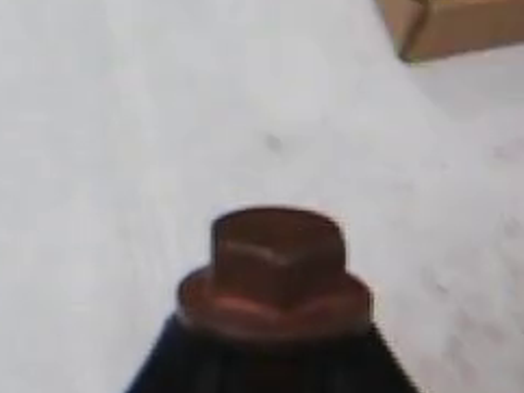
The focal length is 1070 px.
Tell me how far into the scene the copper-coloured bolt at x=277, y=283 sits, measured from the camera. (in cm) about 10.5 cm
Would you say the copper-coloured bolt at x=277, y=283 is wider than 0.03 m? nope
